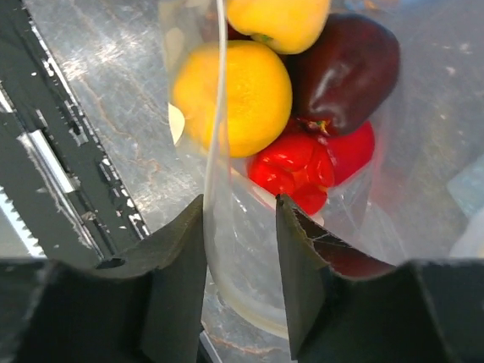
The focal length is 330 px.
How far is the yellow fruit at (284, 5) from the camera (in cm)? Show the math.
Physical size ≈ 6.0 cm
Edge pixels: (226, 5), (330, 5)
Apparent size = 330 − 226 = 104 px
Distance from the camera = focal length × physical size ÷ apparent size = 330 × 6.0 ÷ 104 = 19.0 cm
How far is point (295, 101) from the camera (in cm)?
21.8
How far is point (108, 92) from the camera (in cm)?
32.2
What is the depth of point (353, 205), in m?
0.354
